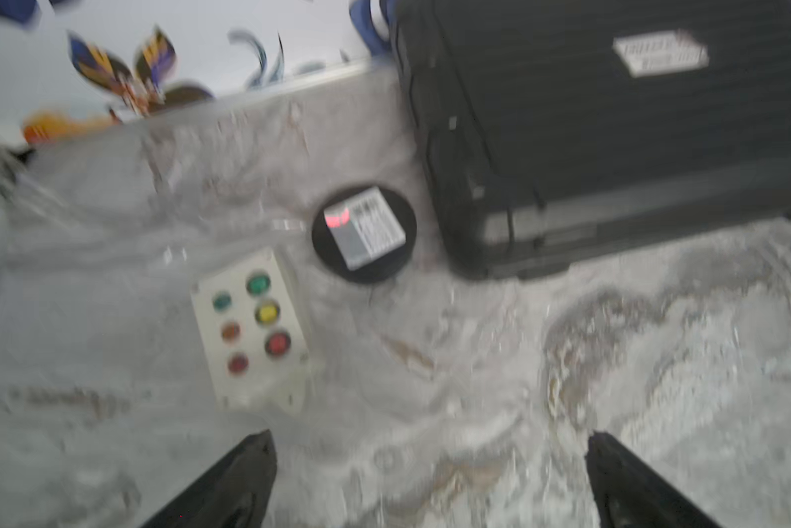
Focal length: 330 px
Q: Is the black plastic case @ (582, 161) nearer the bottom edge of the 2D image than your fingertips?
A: no
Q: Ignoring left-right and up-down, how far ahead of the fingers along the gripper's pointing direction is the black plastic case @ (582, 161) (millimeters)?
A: 159 mm
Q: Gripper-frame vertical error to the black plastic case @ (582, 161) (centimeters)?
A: up: 4.6 cm
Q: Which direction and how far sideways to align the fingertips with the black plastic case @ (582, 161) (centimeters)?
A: right: 9.8 cm
